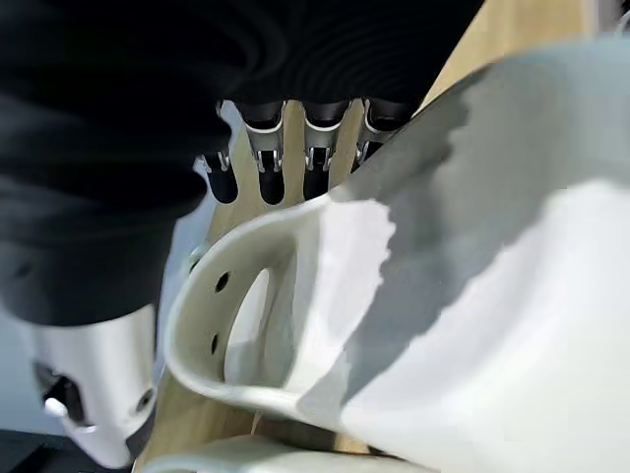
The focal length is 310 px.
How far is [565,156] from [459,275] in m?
0.04

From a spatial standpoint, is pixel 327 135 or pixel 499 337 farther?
pixel 327 135

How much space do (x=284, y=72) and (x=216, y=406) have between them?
0.13 metres

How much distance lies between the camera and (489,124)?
86mm

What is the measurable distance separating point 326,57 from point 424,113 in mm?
48

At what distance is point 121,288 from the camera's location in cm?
5.7

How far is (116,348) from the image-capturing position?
0.203 feet

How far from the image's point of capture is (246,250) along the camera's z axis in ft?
0.39

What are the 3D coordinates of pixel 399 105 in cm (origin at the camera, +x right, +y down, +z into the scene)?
(3.1, -4.6, 9.9)

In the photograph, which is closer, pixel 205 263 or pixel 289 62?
pixel 289 62

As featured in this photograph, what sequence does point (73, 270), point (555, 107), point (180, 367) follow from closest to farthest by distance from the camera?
point (73, 270) → point (555, 107) → point (180, 367)

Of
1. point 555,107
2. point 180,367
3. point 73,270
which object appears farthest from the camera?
point 180,367

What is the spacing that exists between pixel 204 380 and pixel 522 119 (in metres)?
0.12

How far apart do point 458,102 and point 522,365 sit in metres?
0.07

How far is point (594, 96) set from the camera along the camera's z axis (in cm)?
6.9

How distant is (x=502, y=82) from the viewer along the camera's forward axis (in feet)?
0.28

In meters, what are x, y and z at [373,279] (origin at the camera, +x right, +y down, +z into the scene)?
(0.023, 0.009, 0.096)

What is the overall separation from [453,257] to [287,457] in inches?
2.78

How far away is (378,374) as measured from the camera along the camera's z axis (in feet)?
0.27

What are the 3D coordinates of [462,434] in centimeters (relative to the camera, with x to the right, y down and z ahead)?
(3.4, 3.8, 6.5)

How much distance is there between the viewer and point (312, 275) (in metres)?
0.11

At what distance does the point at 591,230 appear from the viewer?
63mm
